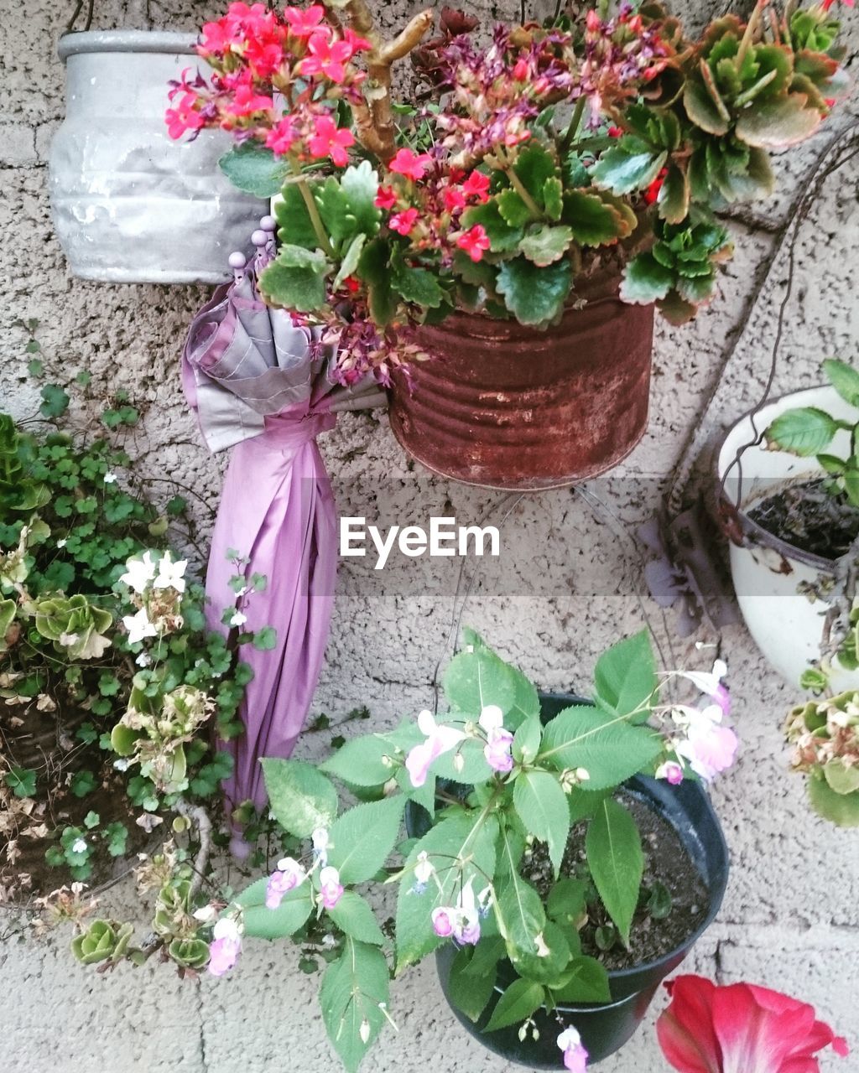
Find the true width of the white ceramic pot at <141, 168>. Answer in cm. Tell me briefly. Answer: The white ceramic pot at <141, 168>: about 16.2 cm.
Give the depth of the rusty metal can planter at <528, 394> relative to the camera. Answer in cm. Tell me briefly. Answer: It's roughly 74.4 cm from the lens.
